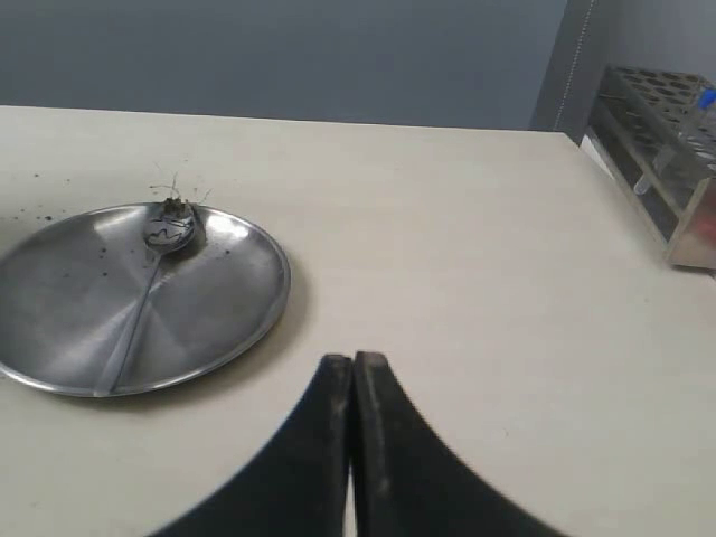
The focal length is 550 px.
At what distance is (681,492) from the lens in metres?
0.31

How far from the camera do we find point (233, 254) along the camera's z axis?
43.3 centimetres

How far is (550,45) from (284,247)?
662mm

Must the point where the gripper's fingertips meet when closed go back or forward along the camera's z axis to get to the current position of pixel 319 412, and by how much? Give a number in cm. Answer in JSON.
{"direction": "back", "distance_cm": 3.1}

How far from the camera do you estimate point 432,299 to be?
421 millimetres

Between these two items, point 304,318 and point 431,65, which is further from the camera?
point 431,65

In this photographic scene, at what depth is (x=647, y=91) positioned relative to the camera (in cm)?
56.5

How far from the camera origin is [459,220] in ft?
1.69

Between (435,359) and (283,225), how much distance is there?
0.19 meters

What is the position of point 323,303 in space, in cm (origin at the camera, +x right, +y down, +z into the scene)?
(-2.4, 4.3, 40.6)

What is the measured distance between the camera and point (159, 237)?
0.42 meters

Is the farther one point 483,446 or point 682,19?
point 682,19

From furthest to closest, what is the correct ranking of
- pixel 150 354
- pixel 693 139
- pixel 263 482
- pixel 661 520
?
pixel 693 139, pixel 150 354, pixel 661 520, pixel 263 482

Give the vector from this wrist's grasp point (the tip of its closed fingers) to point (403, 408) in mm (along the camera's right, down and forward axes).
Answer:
(8, -5, -30)

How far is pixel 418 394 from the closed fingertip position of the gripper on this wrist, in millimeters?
237

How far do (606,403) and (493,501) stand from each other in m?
0.33

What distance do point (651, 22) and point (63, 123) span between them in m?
0.88

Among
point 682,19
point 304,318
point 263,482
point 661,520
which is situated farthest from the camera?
point 682,19

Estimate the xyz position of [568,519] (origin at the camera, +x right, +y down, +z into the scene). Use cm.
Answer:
(11.0, 14.2, 28.9)

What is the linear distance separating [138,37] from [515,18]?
0.57m

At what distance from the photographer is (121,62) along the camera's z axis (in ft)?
2.74

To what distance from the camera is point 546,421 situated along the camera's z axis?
338 millimetres

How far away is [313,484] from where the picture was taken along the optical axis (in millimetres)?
69

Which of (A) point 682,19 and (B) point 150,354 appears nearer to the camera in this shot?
(B) point 150,354

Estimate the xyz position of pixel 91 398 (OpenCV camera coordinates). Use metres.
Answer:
(-0.154, 0.089, 0.324)

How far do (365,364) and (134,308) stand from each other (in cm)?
31.1

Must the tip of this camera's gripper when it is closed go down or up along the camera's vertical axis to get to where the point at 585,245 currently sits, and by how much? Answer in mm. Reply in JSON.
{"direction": "up", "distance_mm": 32}
